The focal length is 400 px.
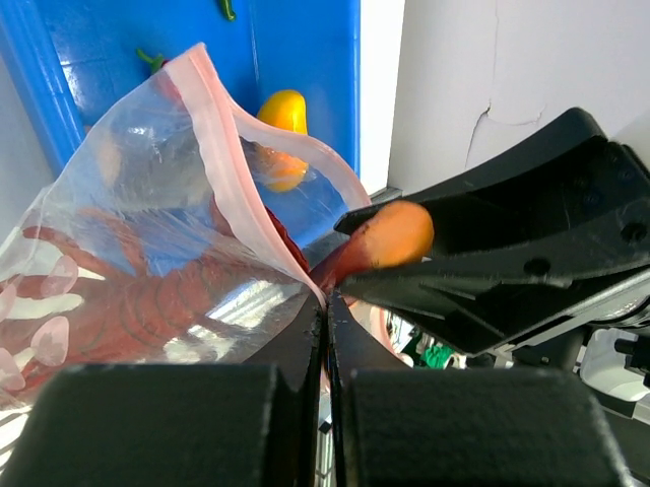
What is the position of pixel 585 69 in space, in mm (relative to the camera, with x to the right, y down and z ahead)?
(419, -277, 642)

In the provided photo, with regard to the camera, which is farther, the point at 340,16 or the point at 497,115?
the point at 497,115

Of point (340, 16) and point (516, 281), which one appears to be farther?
point (340, 16)

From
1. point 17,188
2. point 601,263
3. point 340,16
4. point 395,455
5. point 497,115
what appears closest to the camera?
point 395,455

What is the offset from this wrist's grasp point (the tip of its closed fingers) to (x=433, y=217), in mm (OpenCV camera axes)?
(52, -29, 39)

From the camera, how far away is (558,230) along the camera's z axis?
0.17m

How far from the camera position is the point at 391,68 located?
2.403 ft

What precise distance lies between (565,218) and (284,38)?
371mm

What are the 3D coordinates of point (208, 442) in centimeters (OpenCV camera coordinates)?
(-0.9, 1.6, 3.0)

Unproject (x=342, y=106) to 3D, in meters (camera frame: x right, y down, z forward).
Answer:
(0.017, -0.149, 0.440)

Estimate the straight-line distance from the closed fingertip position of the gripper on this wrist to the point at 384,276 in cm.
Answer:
2.9

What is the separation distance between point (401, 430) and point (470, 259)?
0.14 meters

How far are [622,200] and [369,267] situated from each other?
0.10 meters

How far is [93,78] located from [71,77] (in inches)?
0.65

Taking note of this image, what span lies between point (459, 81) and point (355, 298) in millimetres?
718

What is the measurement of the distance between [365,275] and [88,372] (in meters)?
0.14

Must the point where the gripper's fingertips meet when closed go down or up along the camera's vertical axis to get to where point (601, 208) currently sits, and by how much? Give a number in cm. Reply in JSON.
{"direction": "up", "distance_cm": 3.0}

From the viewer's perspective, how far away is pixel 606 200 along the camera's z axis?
0.16 metres

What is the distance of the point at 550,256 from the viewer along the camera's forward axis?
14.5cm

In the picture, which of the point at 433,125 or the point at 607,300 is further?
the point at 433,125

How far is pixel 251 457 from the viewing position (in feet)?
0.11

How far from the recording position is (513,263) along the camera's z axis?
0.15 m

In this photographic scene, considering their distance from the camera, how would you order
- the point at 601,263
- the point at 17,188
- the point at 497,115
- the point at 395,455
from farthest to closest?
the point at 497,115 > the point at 17,188 > the point at 601,263 > the point at 395,455

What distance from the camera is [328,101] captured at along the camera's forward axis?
448mm

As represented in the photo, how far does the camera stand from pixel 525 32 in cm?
67.3

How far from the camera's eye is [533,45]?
0.67m

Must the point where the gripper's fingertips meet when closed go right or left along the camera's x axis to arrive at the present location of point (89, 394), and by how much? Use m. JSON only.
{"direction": "left", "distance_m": 0.018}
